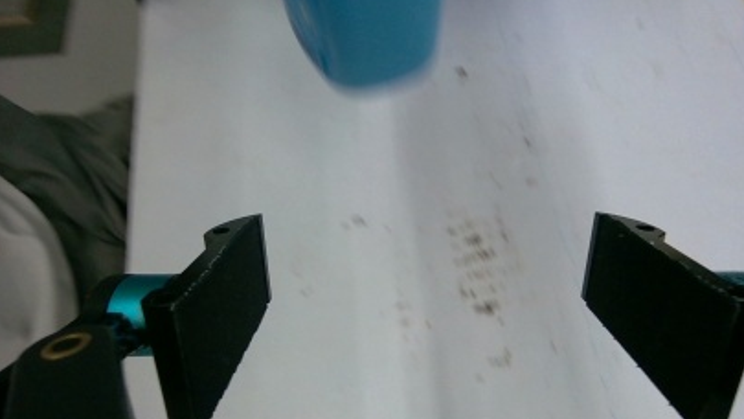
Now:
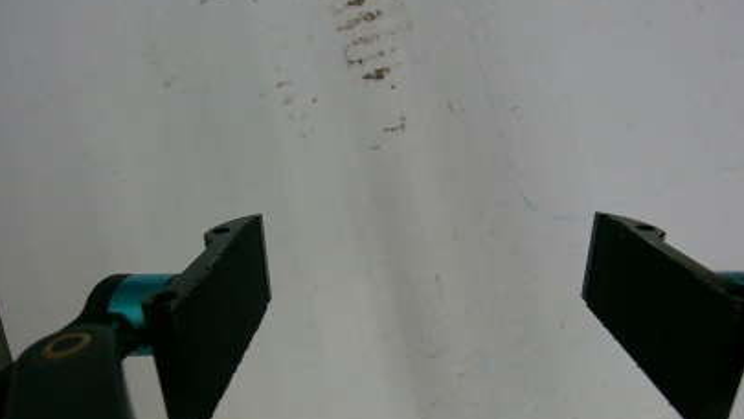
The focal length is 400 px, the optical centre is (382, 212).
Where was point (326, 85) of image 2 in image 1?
[438, 310]
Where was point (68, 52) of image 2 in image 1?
hidden
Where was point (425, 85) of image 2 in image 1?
[530, 322]
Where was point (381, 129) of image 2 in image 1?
[486, 360]
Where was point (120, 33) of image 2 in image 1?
[271, 241]
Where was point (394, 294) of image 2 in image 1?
out of view
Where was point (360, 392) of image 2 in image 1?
out of view
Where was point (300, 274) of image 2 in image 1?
out of view
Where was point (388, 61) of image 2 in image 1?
[497, 295]
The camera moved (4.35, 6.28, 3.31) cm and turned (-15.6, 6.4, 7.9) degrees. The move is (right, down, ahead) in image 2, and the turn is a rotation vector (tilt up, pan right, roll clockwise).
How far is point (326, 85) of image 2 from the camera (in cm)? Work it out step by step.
Same point in image 1: (438, 310)
Lens distortion: small
With the camera's turn undone = (438, 310) rotated by (15.6, -6.4, -7.9) degrees = (397, 194)
Parallax in y = 194 − 85 = 109 px
Pixels from centre = 194 − 212 = -18 px
Depth = (focal length × move down − pixels from centre × move ahead) / parallax = (400 × 6.28 − (-18) × 3.31) / 109 = (2512 − (-59.58)) / 109 = 2571.58 / 109 = 23.6 cm
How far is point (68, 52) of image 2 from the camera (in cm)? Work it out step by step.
Same point in image 1: hidden, so can't triangulate
Estimated depth ≈ 22.7 cm
